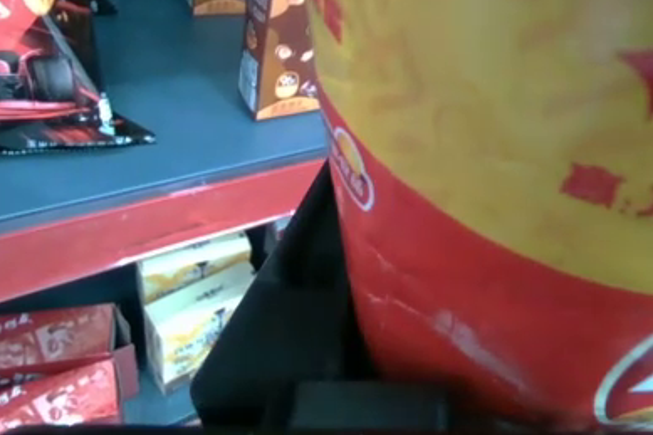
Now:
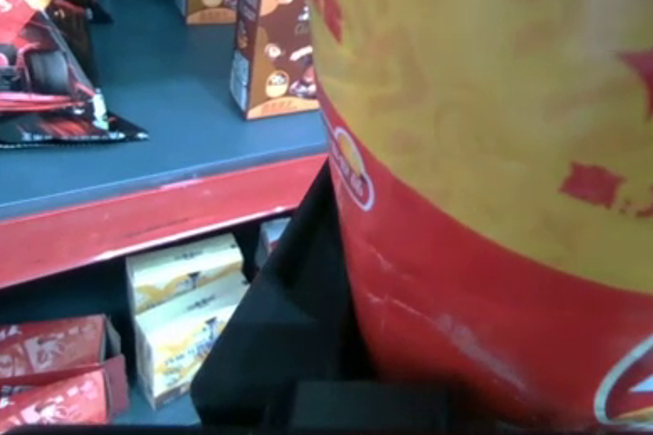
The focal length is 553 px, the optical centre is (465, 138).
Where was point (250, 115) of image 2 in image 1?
[260, 115]
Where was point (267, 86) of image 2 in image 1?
[277, 87]
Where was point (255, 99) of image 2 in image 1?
[265, 100]
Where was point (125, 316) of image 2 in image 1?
[134, 306]
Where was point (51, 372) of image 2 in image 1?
[62, 360]
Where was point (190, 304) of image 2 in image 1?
[199, 295]
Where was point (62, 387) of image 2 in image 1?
[73, 376]
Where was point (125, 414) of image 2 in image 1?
[135, 399]
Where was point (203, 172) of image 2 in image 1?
[213, 178]
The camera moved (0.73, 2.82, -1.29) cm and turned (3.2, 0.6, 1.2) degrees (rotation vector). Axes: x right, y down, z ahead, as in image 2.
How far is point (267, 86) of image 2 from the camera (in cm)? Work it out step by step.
In image 1: (277, 87)
Lens distortion: small
Without the rotation = (277, 87) rotated by (-3.2, -0.6, -1.2) degrees = (270, 122)
Disparity in y = 122 - 86 = 36 px
Pixels from centre = 122 - 138 = -16 px
Depth = (focal length × move down - pixels from centre × move ahead) / disparity = (553 × 2.82 - (-16) × (-1.29)) / 36 = (1559.46 - 20.64) / 36 = 1538.82 / 36 = 42.7 cm
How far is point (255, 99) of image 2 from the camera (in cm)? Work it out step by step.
In image 1: (265, 100)
Lens distortion: small
Without the rotation = (265, 100) rotated by (-3.2, -0.6, -1.2) degrees = (258, 135)
Disparity in y = 135 - 99 = 36 px
Pixels from centre = 135 - 138 = -3 px
Depth = (focal length × move down - pixels from centre × move ahead) / disparity = (553 × 2.82 - (-3) × (-1.29)) / 36 = (1559.46 - 3.87) / 36 = 1555.59 / 36 = 43.2 cm
